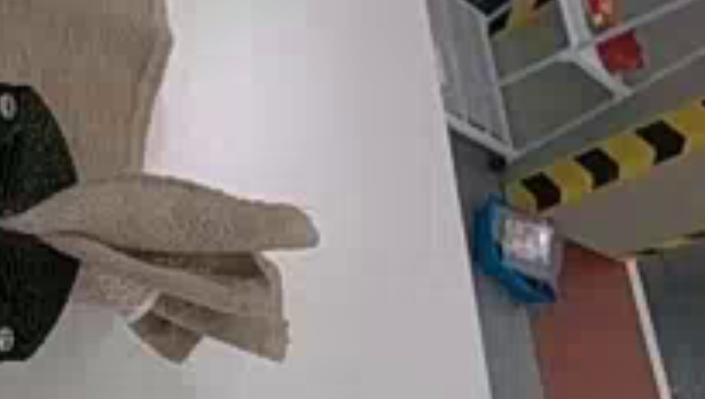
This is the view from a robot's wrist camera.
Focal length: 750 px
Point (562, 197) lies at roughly 228.7cm from the camera.
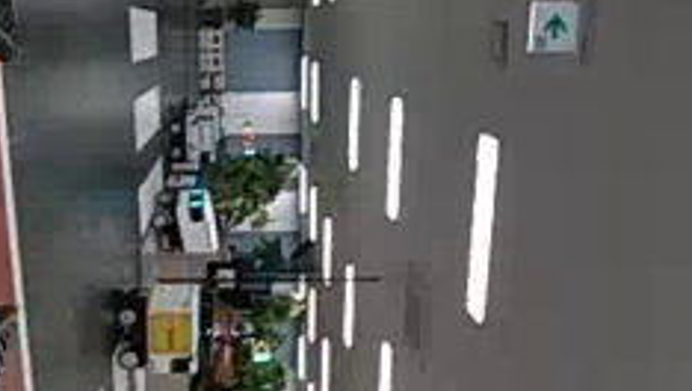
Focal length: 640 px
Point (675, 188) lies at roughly 258.7cm from the camera.
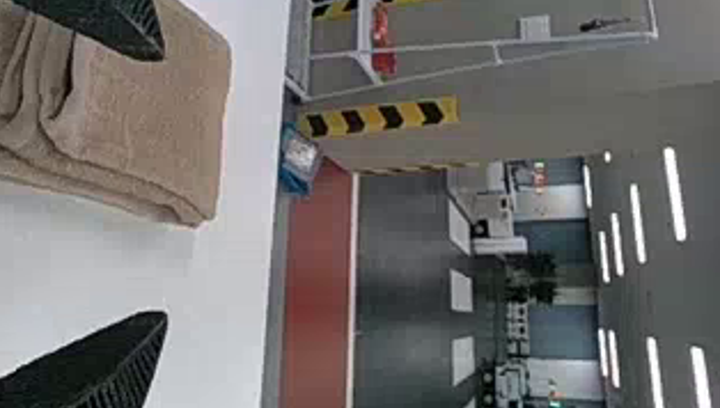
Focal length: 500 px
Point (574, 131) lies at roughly 237.5cm from the camera.
